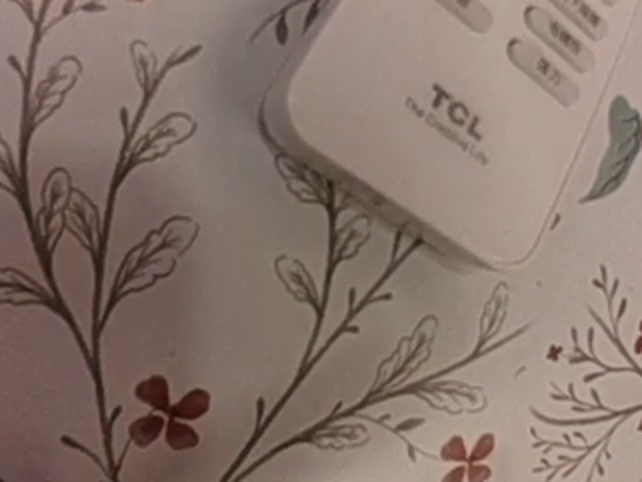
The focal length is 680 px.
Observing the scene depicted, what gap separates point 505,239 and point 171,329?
6.0 centimetres

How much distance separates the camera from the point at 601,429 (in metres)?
0.148

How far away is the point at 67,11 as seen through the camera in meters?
0.103

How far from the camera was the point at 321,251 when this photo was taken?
121mm

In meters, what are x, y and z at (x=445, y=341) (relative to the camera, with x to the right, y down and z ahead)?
(0.024, 0.020, 0.131)

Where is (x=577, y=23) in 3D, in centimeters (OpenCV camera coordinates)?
(4.8, -4.1, 11.9)

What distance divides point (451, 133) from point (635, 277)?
70 millimetres

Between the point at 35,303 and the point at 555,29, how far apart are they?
0.103 m

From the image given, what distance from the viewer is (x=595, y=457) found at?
0.148m

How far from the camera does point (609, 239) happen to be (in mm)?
145

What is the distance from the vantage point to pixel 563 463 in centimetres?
14.5

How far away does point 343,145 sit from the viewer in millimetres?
105

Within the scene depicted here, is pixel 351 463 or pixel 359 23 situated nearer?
pixel 359 23

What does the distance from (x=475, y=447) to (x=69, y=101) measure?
0.102 meters

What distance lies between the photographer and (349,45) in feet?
0.340

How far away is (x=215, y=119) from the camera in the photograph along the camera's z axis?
113 millimetres

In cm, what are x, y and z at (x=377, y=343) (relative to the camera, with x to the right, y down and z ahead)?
(1.0, 1.9, 12.6)

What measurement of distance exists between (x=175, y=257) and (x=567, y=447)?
9.7cm

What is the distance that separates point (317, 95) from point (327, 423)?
6.0cm
